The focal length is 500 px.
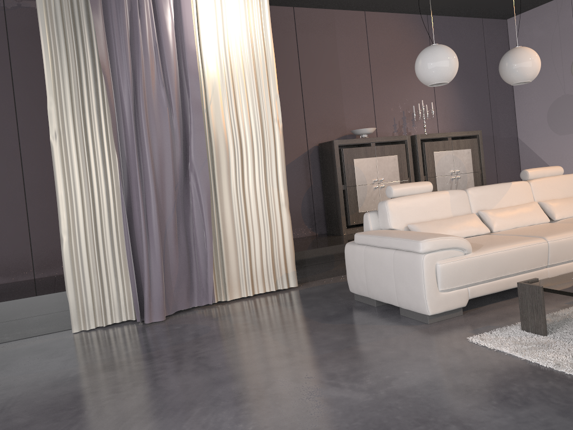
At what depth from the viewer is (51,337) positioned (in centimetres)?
366

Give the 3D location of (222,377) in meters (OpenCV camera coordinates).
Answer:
(-0.33, 0.96, 2.56)

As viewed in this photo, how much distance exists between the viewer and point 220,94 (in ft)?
13.9

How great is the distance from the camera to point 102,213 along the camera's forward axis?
3828mm

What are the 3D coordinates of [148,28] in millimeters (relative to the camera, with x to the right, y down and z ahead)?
(-1065, -1248, 3827)

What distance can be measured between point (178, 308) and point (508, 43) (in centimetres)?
612

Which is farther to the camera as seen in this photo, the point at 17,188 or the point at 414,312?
the point at 17,188

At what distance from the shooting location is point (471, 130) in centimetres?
693

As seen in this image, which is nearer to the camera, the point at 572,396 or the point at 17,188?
the point at 572,396

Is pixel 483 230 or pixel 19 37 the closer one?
pixel 483 230

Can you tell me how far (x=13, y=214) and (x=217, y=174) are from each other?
202 centimetres

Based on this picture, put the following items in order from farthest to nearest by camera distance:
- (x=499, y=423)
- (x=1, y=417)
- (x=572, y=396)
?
(x=1, y=417)
(x=572, y=396)
(x=499, y=423)

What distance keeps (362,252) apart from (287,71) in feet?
9.47

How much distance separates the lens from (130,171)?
12.4 ft

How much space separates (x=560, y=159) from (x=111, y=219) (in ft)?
19.2

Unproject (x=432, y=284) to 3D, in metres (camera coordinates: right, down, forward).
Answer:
(0.90, 0.58, 3.05)

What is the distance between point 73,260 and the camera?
147 inches

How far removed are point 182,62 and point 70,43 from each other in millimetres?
838

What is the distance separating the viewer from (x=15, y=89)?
4.61m

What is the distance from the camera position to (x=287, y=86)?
5772 millimetres

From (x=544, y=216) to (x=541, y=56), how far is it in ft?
11.8

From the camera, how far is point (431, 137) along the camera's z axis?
6.13 m

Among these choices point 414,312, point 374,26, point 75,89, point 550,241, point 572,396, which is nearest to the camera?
point 572,396
